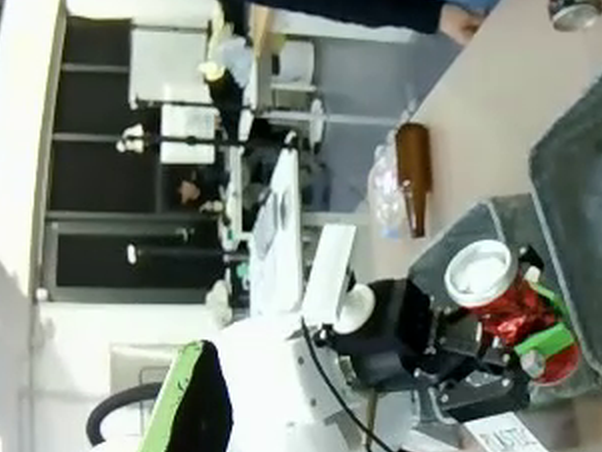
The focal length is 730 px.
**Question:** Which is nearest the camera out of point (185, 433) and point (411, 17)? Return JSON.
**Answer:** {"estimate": "point (185, 433)"}

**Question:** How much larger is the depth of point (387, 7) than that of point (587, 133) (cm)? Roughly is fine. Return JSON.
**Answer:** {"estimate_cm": 53}

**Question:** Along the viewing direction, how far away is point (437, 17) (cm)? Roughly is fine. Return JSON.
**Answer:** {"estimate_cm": 114}

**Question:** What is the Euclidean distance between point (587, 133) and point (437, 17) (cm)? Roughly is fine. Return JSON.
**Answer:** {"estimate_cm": 62}

